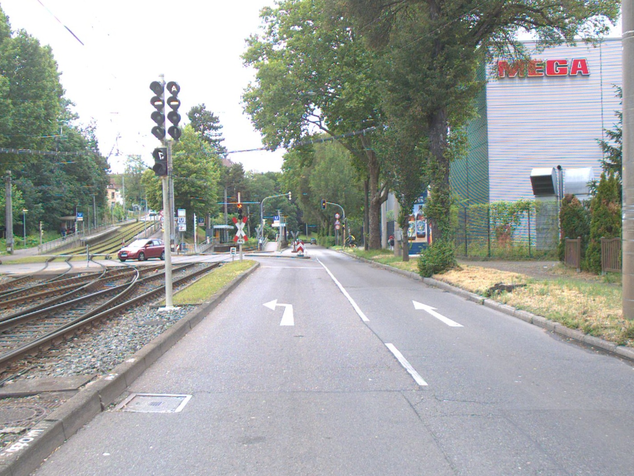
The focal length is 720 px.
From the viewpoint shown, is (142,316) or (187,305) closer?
(142,316)

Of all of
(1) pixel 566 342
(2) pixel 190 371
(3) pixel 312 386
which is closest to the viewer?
(3) pixel 312 386

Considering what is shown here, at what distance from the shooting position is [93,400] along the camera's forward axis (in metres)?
6.03

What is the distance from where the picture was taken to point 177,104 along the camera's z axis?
1439cm

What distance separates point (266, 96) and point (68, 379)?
3760 centimetres

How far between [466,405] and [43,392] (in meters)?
3.89

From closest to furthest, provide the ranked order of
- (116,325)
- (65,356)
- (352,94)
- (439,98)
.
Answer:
1. (65,356)
2. (116,325)
3. (439,98)
4. (352,94)

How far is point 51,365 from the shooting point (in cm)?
889

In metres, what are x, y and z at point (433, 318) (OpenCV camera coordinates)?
(2.22, 1.47, 13.91)

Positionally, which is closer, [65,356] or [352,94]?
[65,356]

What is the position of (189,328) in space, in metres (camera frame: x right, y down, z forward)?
(-2.05, 1.38, 11.55)

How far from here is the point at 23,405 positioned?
6.21 m

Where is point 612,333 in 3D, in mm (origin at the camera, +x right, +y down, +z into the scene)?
(4308, 1323, 10671)

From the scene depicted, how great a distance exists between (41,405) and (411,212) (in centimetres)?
2930

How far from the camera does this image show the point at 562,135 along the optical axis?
45241 millimetres

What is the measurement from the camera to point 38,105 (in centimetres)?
5329

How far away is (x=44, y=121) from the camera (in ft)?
181

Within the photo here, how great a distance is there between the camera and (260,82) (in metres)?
44.3

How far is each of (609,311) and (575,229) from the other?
15.2m

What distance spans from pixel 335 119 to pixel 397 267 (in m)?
23.8

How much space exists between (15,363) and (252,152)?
32350 millimetres

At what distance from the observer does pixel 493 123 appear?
4509cm

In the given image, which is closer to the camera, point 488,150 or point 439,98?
point 439,98
